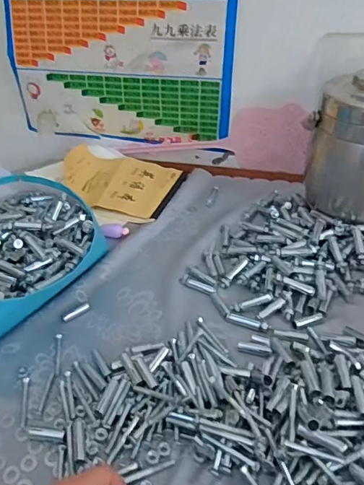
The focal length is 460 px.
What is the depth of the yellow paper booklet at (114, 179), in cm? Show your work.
Edges: (62, 161), (174, 189)
Physical span ≈ 22.6 cm
Apparent span = sqrt((174 - 62)^2 + (189 - 161)^2) = 115 px
Distance from the camera = focal length * physical span / apparent span = 460 * 22.6 / 115 = 90.4 cm
